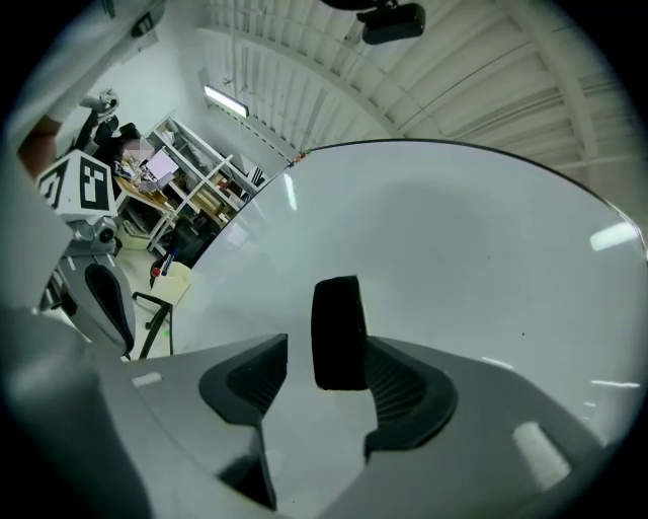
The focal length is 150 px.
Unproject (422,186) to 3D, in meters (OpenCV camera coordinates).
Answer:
(0.179, -0.136, 0.240)

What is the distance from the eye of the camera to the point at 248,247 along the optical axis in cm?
35.3

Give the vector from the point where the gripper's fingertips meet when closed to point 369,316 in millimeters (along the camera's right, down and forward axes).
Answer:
(56, 12, 58)

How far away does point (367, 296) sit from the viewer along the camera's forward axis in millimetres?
179

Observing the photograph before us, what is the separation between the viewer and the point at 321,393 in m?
0.135

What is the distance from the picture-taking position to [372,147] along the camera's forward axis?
412 mm

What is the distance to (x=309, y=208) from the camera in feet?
1.101

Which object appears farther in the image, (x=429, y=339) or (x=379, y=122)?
(x=379, y=122)

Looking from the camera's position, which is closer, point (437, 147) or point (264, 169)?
point (437, 147)

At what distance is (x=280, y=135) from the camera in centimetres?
252.2

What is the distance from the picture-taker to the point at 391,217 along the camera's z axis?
0.752ft

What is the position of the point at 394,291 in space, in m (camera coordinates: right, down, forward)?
(0.080, 0.037, 0.168)

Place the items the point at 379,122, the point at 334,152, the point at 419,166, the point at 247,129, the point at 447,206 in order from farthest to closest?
1. the point at 247,129
2. the point at 379,122
3. the point at 334,152
4. the point at 419,166
5. the point at 447,206

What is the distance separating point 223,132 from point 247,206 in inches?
151.62

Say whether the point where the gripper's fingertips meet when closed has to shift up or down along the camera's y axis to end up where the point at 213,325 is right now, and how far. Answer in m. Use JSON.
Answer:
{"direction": "down", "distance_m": 0.082}

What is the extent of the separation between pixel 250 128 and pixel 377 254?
13.007 feet

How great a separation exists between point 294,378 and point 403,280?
0.176m

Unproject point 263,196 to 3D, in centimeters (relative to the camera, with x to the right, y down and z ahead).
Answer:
(-23.0, -23.5, 52.2)

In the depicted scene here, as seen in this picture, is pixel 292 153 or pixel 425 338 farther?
pixel 292 153

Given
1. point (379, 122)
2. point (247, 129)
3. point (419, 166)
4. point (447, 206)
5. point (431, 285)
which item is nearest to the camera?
point (431, 285)

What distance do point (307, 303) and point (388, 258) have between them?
4.90 inches

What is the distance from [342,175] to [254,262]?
300 millimetres

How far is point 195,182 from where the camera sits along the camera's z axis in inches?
109.19

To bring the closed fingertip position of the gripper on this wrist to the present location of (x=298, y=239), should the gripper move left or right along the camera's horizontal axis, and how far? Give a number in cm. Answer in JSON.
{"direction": "left", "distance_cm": 4.6}

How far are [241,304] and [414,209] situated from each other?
0.341 meters

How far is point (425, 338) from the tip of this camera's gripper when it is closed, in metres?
0.114

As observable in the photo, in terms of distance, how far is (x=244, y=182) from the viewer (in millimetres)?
2399
